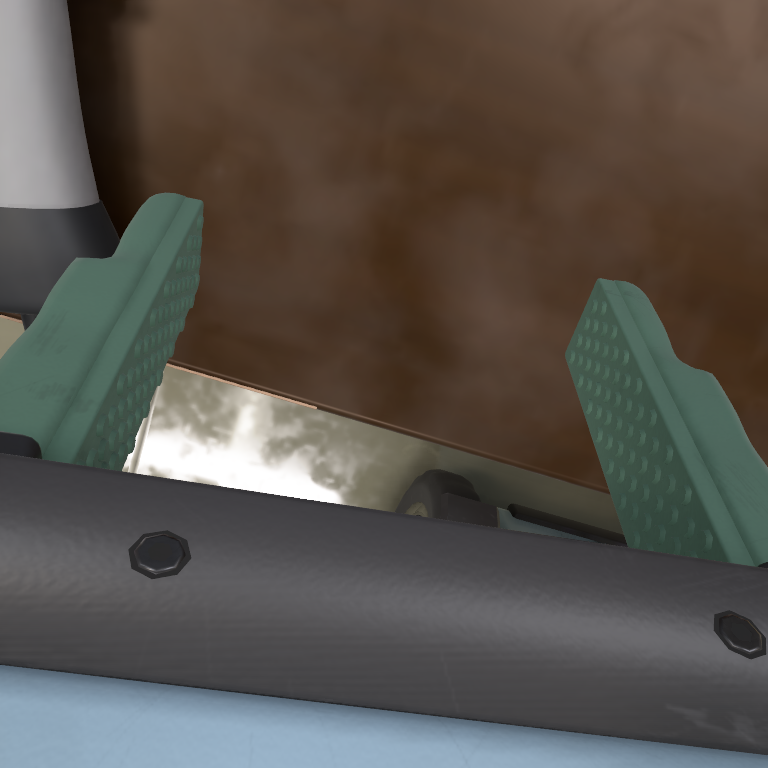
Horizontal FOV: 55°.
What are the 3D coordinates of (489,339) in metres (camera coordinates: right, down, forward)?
(0.037, -0.016, 0.257)

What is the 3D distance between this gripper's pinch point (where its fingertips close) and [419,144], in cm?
10.4

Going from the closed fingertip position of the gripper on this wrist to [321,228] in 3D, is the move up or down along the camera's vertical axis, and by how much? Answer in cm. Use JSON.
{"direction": "up", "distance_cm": 3.0}

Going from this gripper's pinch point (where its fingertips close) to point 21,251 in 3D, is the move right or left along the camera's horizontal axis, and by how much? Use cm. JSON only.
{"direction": "left", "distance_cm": 10.1}

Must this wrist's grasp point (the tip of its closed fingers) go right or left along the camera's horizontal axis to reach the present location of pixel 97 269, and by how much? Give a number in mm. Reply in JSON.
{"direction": "left", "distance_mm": 46}

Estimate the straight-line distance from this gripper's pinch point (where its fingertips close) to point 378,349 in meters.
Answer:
0.10

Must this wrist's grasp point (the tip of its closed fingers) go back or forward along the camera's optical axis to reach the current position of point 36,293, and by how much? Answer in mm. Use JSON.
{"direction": "forward", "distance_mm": 54}

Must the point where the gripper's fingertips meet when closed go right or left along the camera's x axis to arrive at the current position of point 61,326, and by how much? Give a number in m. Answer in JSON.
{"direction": "left", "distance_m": 0.046}

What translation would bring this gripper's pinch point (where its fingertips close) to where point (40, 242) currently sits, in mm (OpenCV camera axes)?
(-96, -18, 50)

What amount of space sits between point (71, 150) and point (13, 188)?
0.062 ft

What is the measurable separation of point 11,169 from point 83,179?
0.02 meters

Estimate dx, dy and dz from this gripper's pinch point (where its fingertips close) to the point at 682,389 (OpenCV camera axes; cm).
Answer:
(4.6, 2.2, -3.2)

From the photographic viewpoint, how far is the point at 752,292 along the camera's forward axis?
0.852ft

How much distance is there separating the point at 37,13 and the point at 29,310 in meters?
0.08

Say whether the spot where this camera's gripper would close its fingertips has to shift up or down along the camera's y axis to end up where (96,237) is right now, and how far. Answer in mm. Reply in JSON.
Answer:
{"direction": "up", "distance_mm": 21}

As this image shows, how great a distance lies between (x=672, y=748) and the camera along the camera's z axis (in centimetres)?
5.5

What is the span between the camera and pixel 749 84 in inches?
9.46

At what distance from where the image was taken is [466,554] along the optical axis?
66mm

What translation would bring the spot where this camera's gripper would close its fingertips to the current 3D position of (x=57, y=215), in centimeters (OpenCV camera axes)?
(-9.2, -2.5, 5.1)

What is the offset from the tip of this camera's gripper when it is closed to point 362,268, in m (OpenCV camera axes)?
(-0.010, -0.018, 0.096)
